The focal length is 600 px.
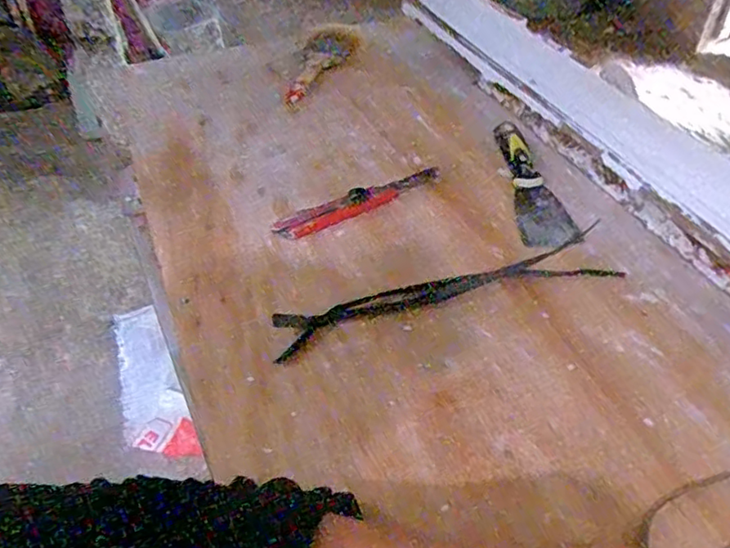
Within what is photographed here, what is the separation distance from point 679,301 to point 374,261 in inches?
10.63

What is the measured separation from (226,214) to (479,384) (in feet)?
1.00

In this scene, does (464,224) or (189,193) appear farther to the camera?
(189,193)

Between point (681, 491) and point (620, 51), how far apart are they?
256.6cm

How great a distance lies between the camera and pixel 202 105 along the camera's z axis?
0.85 meters

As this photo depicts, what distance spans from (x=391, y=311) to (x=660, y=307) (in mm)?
235

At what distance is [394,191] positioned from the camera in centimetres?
62.6

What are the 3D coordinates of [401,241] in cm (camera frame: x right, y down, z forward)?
(3.5, -3.1, 57.2)

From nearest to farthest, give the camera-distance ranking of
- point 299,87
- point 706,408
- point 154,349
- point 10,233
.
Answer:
point 706,408
point 299,87
point 154,349
point 10,233

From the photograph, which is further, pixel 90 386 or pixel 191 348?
pixel 90 386

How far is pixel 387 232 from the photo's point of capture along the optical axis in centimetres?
58.1

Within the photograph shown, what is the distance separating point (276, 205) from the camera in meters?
0.60

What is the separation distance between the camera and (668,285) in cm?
55.2

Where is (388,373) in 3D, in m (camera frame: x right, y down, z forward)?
(0.019, 0.079, 0.476)

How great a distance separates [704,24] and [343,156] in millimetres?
2419

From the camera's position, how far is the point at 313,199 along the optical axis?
612 millimetres

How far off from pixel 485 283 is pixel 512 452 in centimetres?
16.3

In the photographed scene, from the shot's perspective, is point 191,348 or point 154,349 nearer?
point 191,348

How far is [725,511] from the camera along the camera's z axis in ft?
1.33

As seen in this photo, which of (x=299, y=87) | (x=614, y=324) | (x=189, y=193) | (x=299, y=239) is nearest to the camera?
(x=614, y=324)

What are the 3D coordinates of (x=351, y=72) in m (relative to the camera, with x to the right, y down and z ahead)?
(-0.019, -0.269, 0.797)

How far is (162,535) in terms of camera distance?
0.37 meters

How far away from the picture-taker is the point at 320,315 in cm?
50.9
